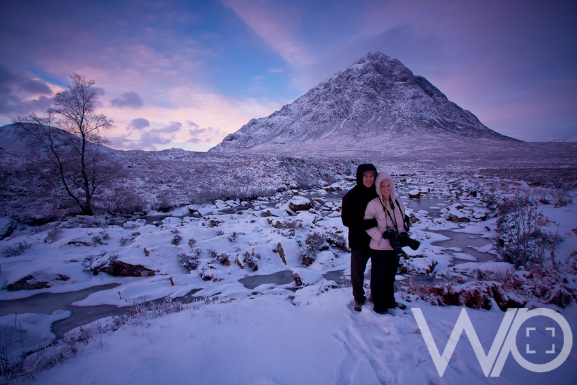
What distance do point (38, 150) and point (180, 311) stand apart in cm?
1348

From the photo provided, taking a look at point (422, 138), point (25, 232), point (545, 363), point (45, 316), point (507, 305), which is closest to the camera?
point (545, 363)

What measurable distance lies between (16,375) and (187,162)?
27.9 metres

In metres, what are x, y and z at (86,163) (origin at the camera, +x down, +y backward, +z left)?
(-1.47, -11.29, 10.42)

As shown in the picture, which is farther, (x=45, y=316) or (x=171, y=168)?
(x=171, y=168)

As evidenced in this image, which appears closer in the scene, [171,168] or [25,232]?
[25,232]

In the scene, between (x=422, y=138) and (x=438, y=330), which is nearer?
(x=438, y=330)

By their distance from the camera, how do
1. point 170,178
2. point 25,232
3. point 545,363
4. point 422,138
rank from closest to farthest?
point 545,363
point 25,232
point 170,178
point 422,138

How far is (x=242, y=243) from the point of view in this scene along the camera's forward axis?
286 inches

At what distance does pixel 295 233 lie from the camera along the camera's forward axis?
7.85 meters

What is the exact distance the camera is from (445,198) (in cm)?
1483

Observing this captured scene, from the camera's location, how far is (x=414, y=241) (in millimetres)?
2713

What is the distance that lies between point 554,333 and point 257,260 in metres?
5.52

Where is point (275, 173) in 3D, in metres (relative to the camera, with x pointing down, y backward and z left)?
(-2.00, -23.05, 1.39)

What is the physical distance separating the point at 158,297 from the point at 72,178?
440 inches

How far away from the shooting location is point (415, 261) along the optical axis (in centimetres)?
580

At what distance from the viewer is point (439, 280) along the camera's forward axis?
4.98m

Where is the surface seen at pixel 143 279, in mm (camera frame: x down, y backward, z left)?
(2182, -5484, 3631)

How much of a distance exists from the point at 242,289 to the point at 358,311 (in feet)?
9.40

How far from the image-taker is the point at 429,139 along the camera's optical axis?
72625 millimetres

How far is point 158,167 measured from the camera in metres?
23.5

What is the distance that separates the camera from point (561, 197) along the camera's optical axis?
801 centimetres

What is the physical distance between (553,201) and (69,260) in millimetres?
16029
